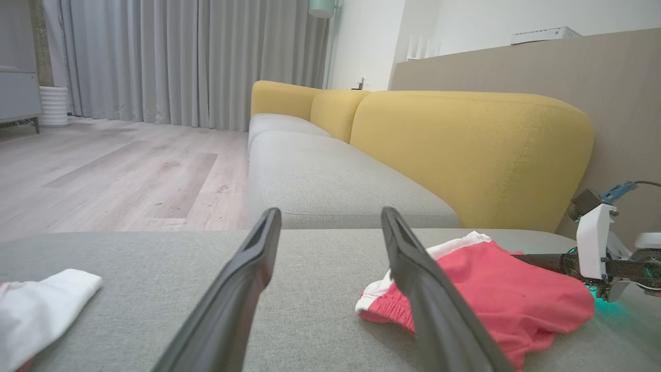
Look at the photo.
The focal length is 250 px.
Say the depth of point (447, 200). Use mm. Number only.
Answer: 816
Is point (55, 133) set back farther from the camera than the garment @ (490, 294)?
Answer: yes
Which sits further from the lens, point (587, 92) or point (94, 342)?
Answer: point (587, 92)
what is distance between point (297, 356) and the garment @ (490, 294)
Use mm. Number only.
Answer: 193
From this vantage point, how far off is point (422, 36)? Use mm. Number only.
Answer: 1739
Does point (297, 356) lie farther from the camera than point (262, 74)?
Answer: no
